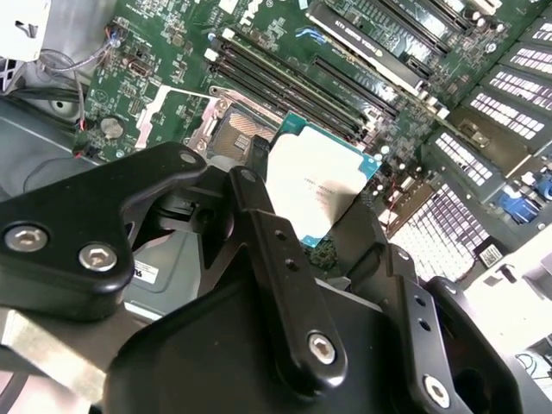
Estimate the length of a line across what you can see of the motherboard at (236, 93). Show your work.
True size: about 33.4 cm
Opposite edges: (88, 93), (467, 93)
Size in the image = 467 - 88 = 379 px
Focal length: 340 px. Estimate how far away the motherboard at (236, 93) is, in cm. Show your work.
Depth = focal length * true size / size in the image = 340 * 33.4 / 379 = 30.0 cm
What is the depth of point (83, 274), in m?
0.060
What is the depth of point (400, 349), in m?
0.077
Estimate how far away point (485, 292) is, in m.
0.215
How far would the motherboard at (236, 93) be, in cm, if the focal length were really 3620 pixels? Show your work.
Depth = focal length * true size / size in the image = 3620 * 33.4 / 379 = 319.0 cm
